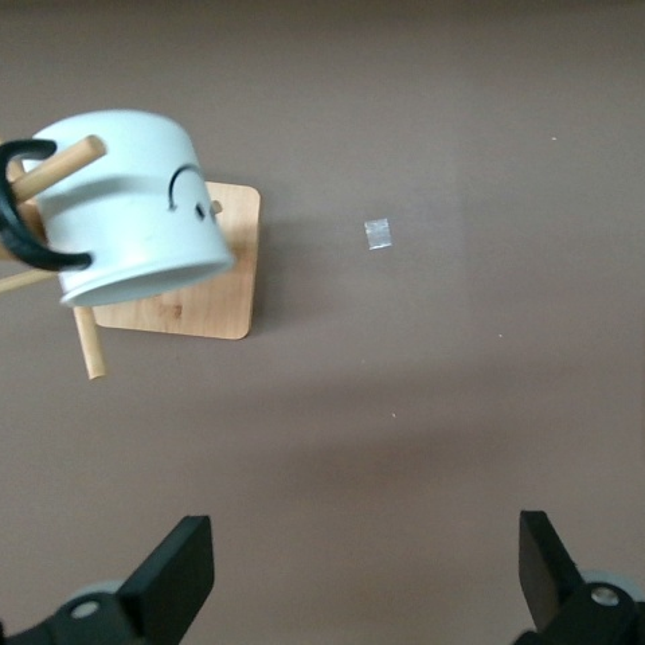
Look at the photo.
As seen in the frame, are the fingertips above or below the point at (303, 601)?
above

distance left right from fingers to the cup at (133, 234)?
12.7 cm left

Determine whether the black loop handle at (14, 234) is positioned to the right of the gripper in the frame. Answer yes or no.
no

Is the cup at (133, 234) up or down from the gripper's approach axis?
up

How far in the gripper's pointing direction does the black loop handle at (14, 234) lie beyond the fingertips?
~7.3 cm

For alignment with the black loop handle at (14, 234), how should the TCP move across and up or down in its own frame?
16.2 cm left; 9.8 cm up

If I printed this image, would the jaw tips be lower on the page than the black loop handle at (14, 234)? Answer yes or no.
yes

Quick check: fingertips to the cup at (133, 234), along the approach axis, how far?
~10.9 cm

